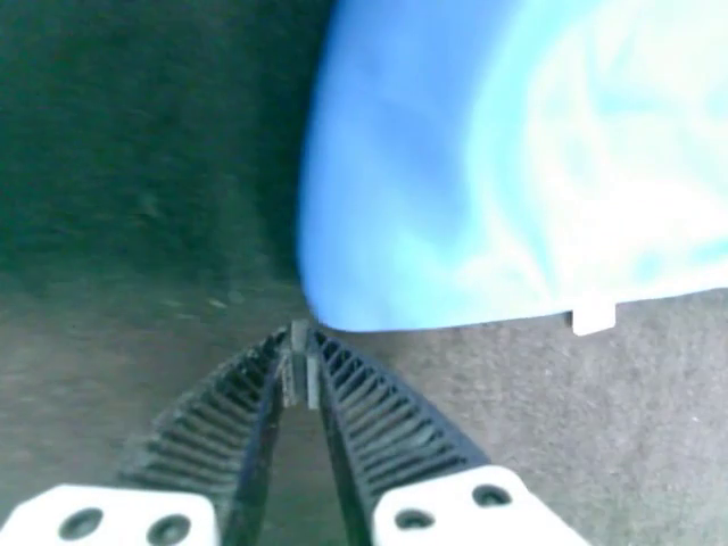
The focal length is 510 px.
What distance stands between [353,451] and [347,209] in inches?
2.22

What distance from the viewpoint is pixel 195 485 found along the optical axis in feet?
0.265

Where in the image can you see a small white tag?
(592, 317)

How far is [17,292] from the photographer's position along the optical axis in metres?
0.139

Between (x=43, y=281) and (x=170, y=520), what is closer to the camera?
(x=170, y=520)

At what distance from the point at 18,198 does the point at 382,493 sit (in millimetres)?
123

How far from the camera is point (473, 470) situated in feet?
0.271

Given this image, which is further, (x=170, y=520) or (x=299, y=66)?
(x=299, y=66)

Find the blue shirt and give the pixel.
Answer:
(489, 171)

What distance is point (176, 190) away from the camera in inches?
5.54

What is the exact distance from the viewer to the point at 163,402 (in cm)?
14.8

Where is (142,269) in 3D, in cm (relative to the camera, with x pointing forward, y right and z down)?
(14.2, -6.1, -0.1)

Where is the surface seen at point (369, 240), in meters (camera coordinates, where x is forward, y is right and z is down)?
(0.122, 0.001, -0.008)

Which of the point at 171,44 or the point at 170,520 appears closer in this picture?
the point at 170,520

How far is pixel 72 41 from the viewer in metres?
0.134

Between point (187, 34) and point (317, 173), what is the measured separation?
5.5cm

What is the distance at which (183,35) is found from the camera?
137 millimetres

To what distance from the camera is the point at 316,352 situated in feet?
0.389

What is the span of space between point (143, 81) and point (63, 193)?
37 millimetres
